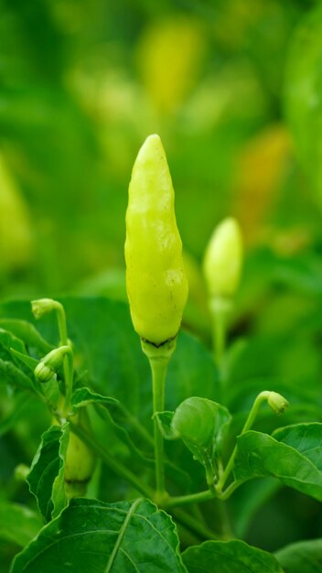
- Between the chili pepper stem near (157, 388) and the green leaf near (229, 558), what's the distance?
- approx. 36 mm
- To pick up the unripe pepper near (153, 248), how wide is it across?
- approx. 10 mm
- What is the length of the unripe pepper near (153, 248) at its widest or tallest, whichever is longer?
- approx. 39 mm
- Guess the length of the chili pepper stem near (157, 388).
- approx. 30 mm
